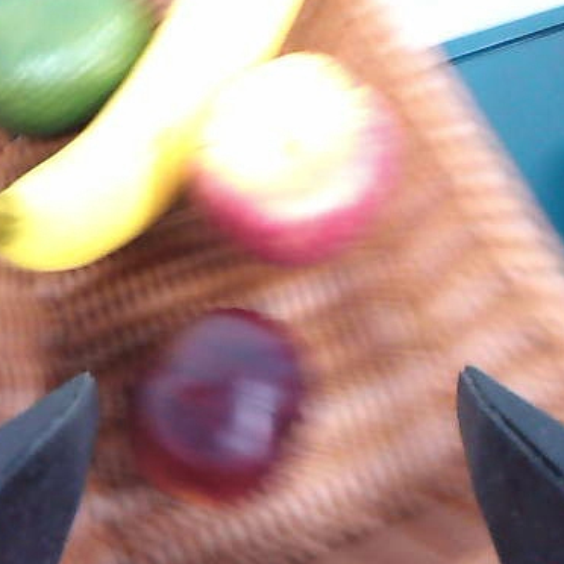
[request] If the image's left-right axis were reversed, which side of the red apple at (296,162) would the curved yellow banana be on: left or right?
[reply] right
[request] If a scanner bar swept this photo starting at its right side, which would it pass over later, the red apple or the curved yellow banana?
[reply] the curved yellow banana
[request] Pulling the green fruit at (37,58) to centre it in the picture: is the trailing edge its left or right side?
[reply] left
